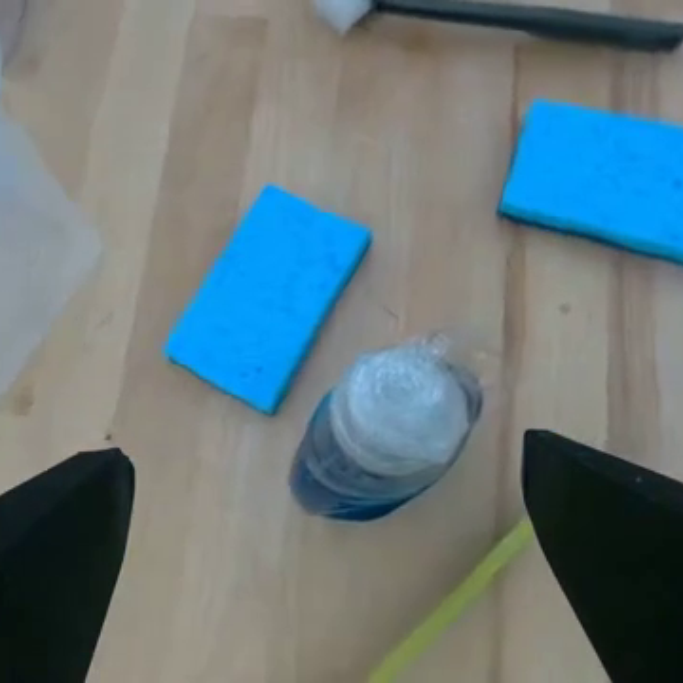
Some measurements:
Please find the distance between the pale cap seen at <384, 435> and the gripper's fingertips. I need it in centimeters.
2.5
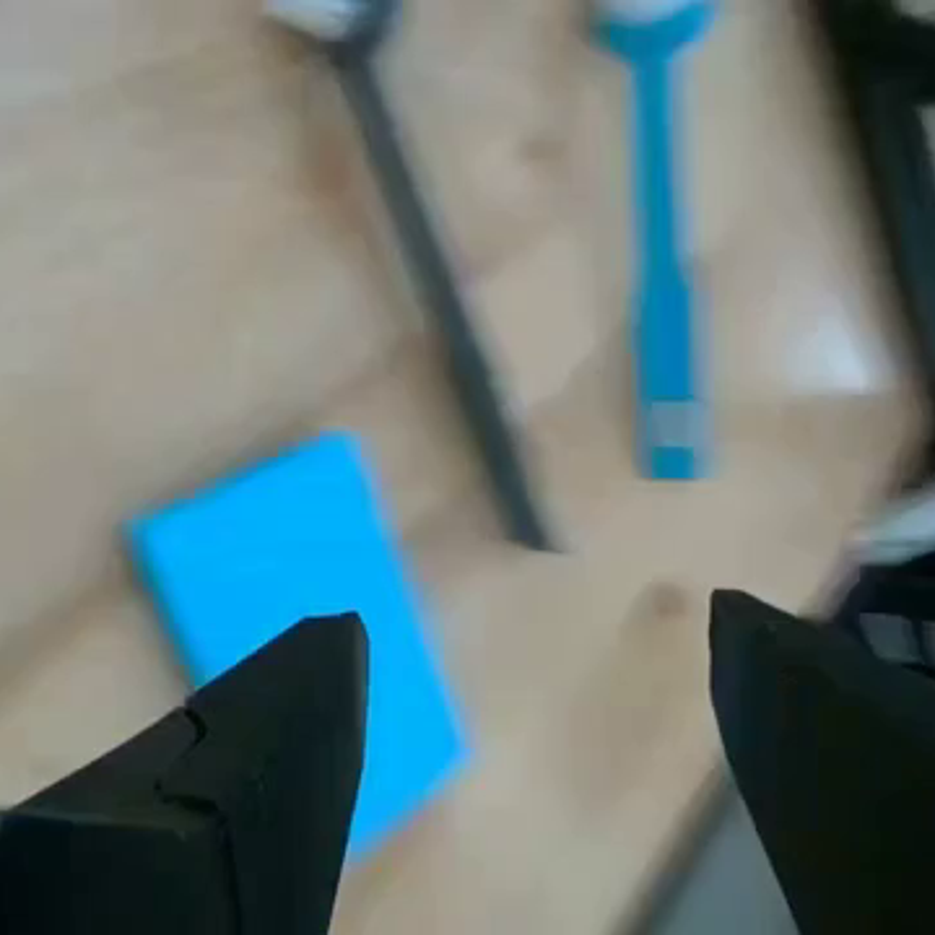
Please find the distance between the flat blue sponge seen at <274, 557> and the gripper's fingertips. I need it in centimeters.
11.4
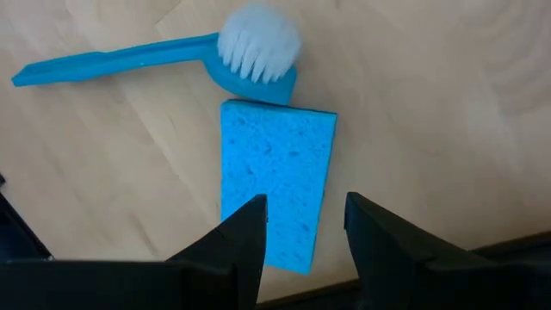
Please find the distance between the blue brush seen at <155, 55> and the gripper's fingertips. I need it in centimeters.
11.0
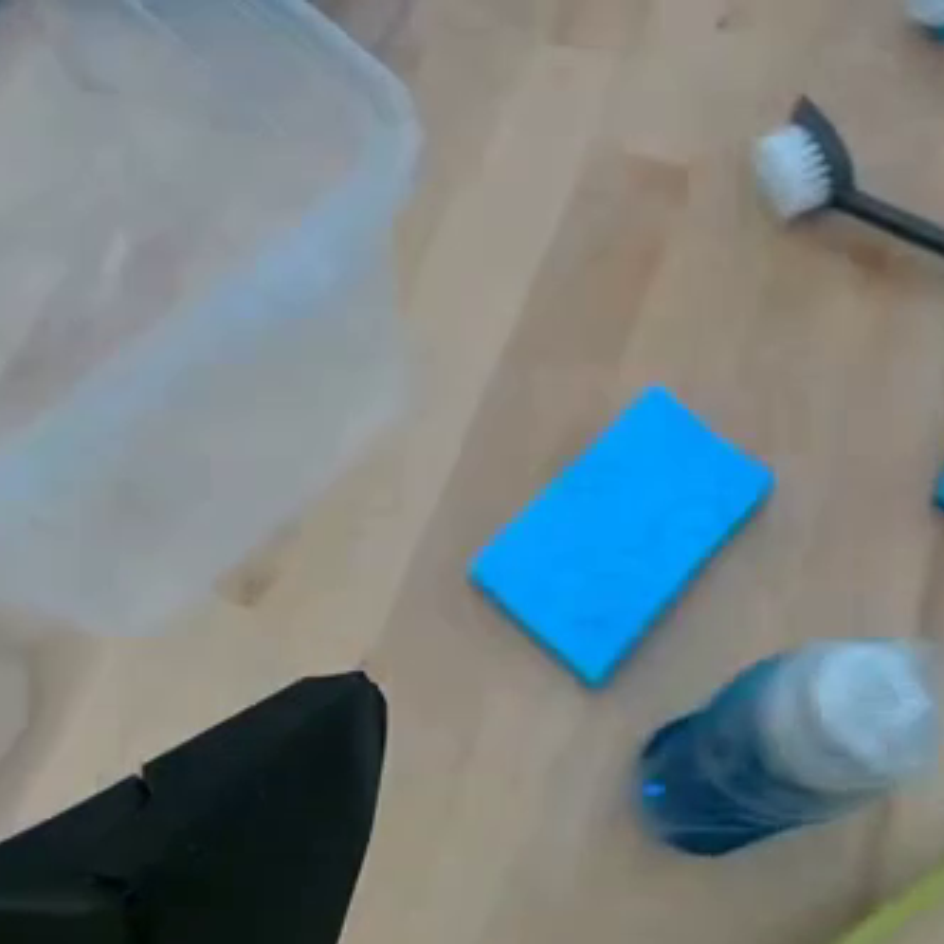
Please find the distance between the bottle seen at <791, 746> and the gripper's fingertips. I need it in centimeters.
7.8
